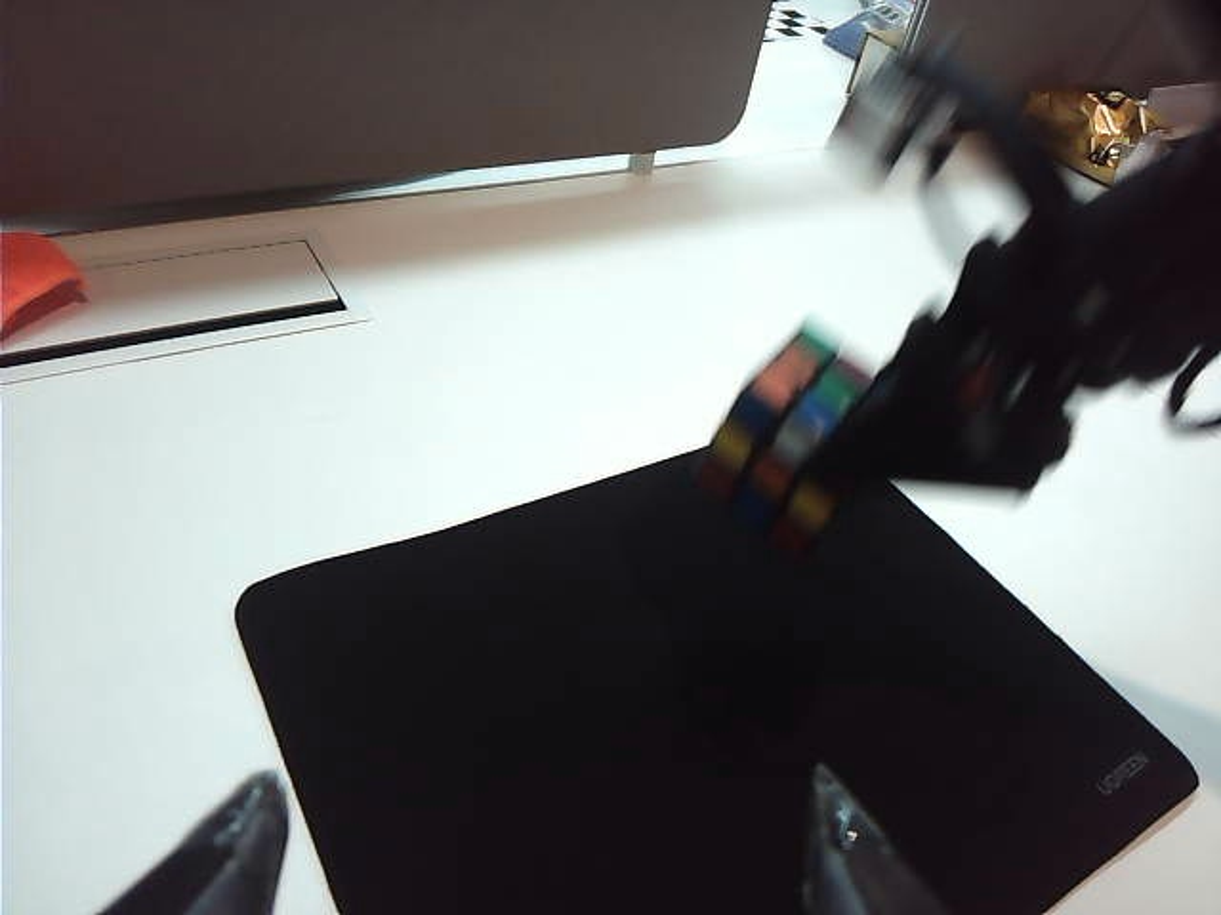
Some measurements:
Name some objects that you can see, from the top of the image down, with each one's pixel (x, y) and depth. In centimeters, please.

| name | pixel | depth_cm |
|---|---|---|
| gold foil bag | [1088, 132] | 96.0 |
| orange object | [37, 277] | 51.8 |
| black mouse pad | [611, 694] | 39.3 |

